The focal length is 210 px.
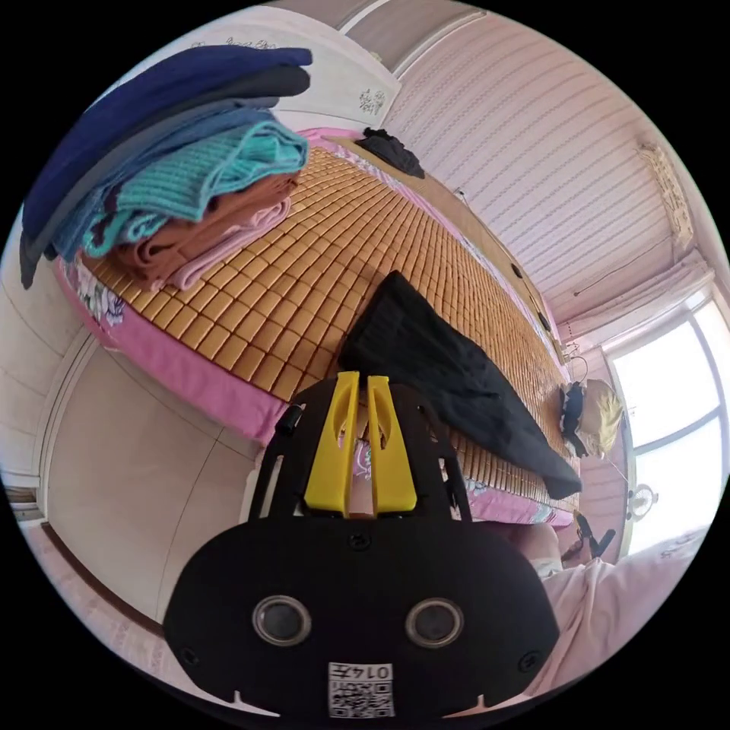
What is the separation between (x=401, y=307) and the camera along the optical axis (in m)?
0.346

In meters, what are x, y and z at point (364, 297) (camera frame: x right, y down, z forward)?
(-0.003, -0.117, 0.327)

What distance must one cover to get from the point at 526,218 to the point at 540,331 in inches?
42.64

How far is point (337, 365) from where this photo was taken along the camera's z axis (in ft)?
0.864

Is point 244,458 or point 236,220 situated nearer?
point 236,220

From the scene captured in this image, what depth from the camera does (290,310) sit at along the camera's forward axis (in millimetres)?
256

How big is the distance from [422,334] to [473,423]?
18.2 centimetres

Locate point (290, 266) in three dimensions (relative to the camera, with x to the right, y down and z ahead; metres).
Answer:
(-0.112, -0.154, 0.281)

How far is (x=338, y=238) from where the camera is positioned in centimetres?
35.3

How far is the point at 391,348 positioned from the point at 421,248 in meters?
0.365

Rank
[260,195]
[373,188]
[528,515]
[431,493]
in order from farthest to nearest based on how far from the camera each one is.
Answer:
[373,188]
[528,515]
[260,195]
[431,493]

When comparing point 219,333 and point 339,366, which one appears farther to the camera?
point 339,366

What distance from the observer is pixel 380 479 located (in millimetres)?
68

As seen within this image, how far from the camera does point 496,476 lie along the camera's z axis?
35.8 cm

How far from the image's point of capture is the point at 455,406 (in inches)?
13.33

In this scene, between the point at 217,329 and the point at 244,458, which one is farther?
the point at 244,458

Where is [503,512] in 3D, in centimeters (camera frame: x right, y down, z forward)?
(31.6, 32.5, 37.3)

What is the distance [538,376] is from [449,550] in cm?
95.6

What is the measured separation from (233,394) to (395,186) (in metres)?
0.917

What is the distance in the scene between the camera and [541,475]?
47.3 centimetres

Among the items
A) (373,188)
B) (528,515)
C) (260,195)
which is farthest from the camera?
(373,188)

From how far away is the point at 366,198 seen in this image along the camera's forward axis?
48.3cm

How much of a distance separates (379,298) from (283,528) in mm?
327
